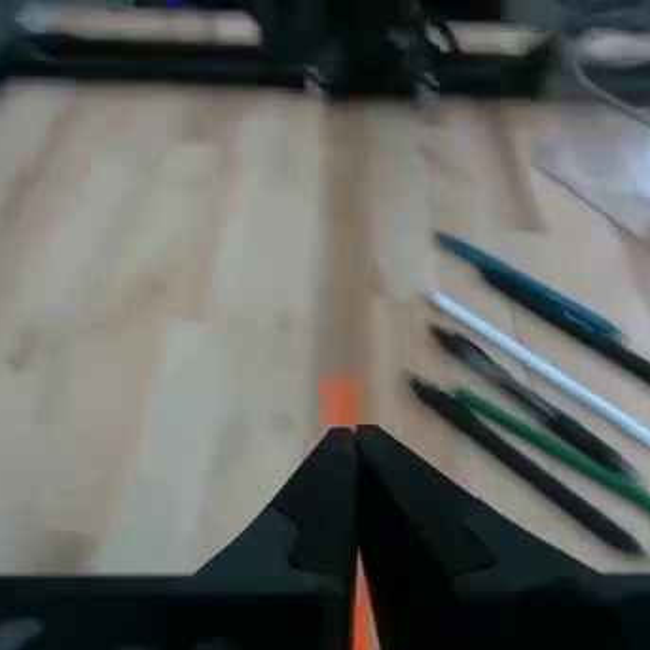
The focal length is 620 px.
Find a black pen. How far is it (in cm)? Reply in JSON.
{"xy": [433, 397], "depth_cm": 34.5}
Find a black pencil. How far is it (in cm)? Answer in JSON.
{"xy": [522, 294], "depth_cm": 40.6}
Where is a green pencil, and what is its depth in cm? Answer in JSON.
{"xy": [559, 451], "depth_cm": 32.3}
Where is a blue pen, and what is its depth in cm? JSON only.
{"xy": [463, 249], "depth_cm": 43.7}
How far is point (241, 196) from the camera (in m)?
0.488
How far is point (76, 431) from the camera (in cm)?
33.3
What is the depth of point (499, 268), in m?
0.420
